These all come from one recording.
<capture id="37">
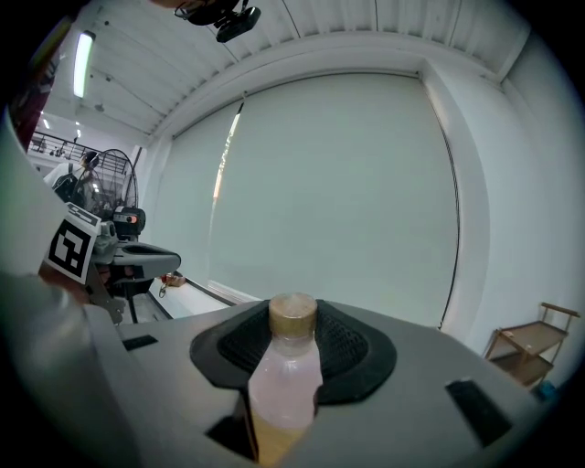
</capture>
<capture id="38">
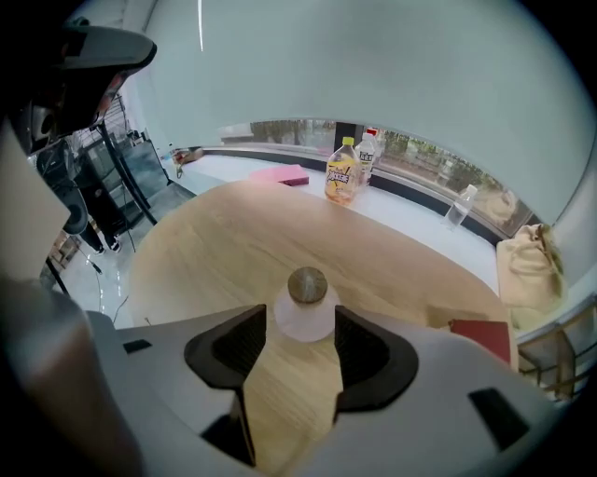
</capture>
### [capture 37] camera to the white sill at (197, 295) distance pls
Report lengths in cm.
113.5

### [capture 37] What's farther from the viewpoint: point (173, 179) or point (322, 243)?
point (173, 179)

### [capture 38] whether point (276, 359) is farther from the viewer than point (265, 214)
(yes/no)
no

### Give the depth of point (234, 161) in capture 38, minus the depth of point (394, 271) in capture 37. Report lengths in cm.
23.1

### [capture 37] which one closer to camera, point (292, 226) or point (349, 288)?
point (349, 288)

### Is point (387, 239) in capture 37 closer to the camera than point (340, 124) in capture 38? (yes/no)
no

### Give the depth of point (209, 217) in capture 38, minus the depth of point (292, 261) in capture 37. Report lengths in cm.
-50.8

